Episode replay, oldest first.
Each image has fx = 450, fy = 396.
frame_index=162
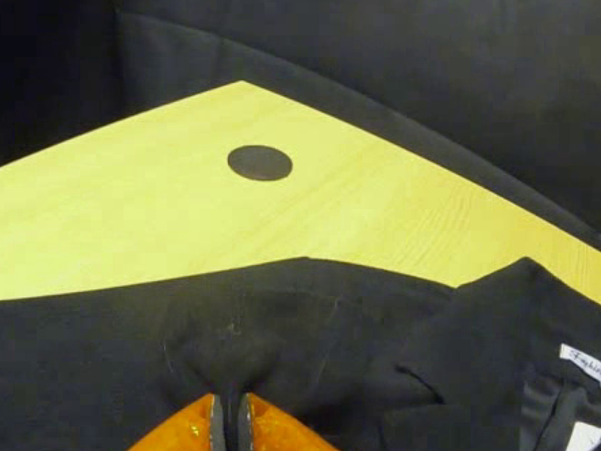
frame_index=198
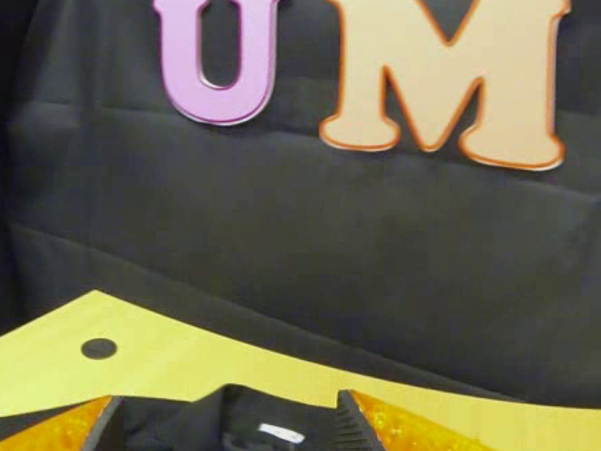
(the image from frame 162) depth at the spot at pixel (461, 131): 550 millimeters
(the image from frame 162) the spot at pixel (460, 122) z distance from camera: 545 millimeters
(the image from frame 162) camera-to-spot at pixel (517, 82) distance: 484 millimeters
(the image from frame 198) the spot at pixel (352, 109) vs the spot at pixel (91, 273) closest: The spot at pixel (352, 109)
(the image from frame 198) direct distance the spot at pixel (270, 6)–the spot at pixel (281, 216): 386 millimeters
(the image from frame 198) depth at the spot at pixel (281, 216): 704 millimeters
